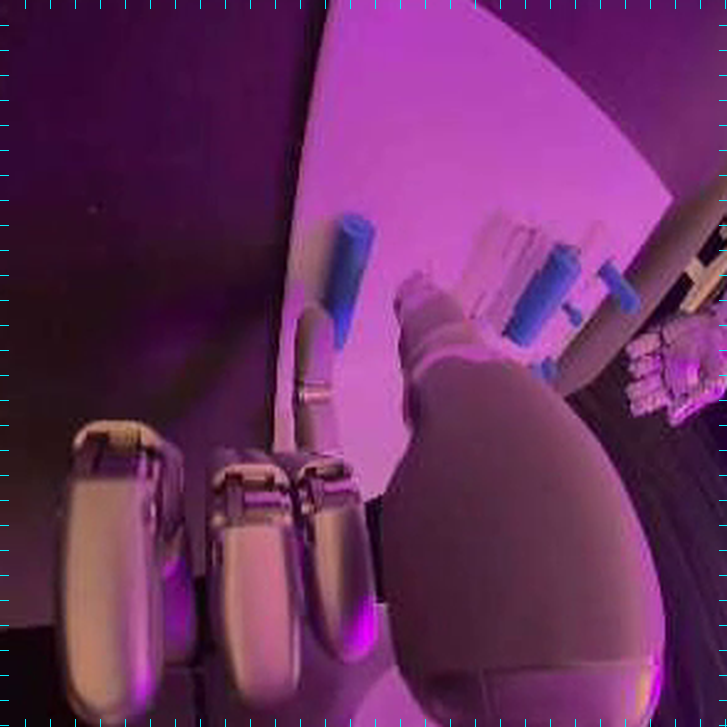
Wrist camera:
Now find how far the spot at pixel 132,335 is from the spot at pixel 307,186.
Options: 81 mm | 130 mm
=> 81 mm
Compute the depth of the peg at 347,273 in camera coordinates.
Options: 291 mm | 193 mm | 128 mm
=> 128 mm
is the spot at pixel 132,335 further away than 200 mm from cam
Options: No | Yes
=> No
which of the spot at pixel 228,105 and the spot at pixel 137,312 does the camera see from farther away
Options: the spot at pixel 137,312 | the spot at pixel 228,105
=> the spot at pixel 137,312
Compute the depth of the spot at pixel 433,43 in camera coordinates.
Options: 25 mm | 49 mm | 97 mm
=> 97 mm
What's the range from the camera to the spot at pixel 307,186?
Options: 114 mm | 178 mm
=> 114 mm
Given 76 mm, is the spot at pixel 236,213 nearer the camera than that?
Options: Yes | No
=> No
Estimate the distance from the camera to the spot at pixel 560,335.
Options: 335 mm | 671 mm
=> 335 mm
